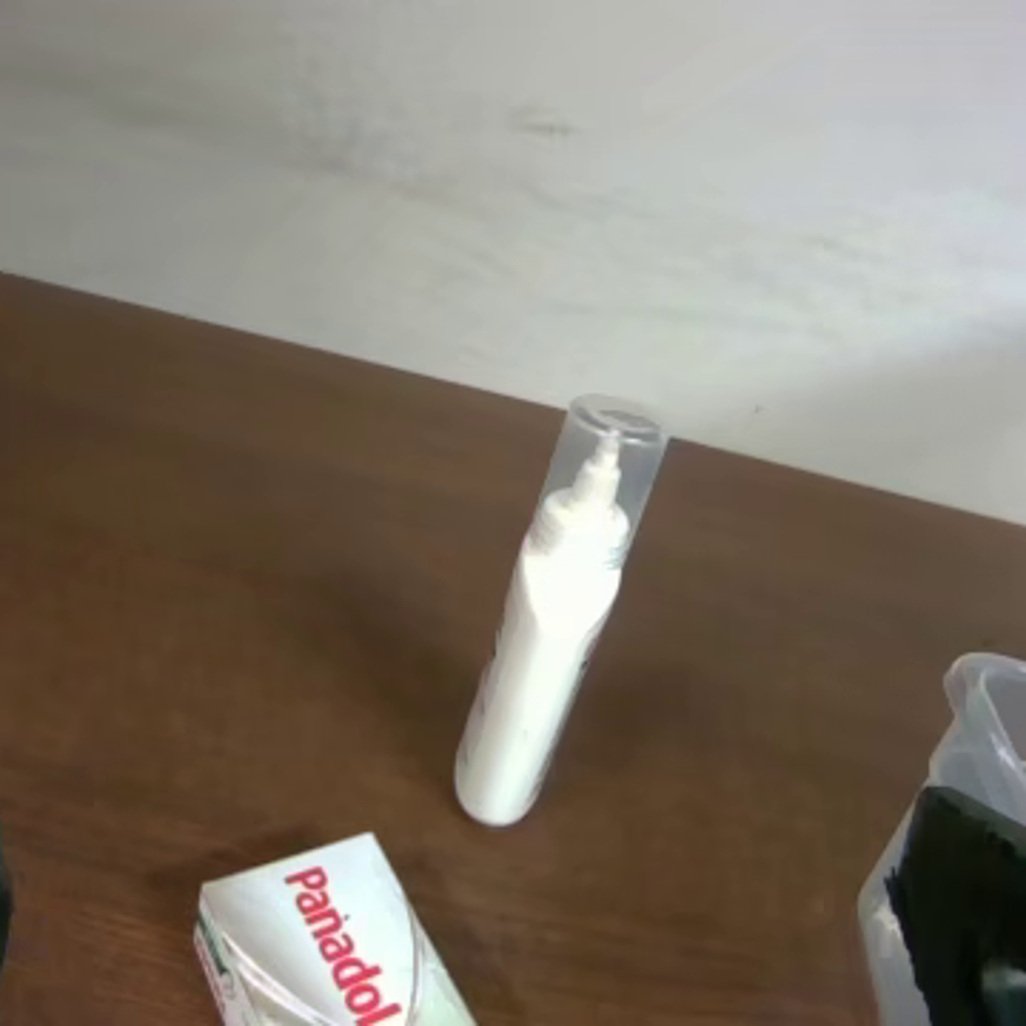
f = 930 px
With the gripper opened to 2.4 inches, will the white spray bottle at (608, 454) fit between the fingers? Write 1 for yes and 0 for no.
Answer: 1
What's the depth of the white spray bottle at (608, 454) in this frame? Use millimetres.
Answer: 257 millimetres
